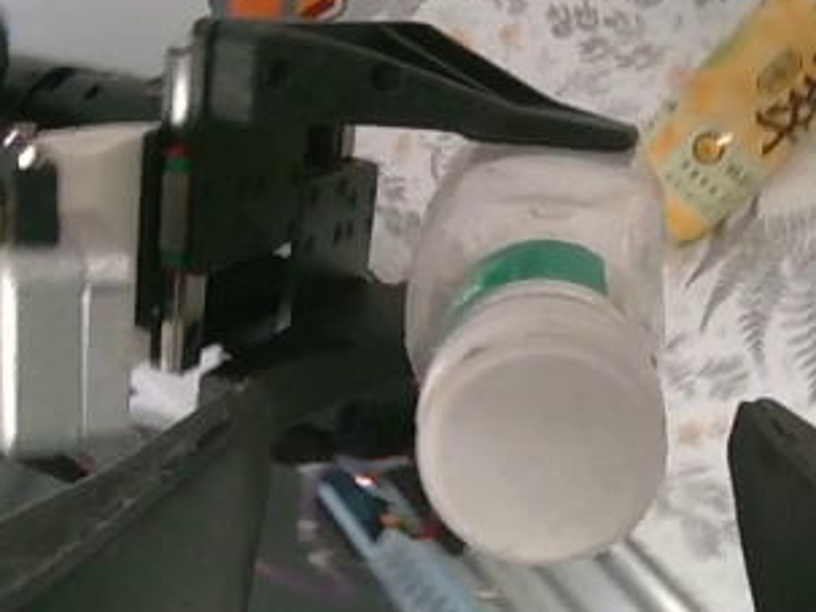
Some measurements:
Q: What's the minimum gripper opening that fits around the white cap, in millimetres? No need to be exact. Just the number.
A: 40
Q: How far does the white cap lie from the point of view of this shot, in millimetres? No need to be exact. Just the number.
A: 174
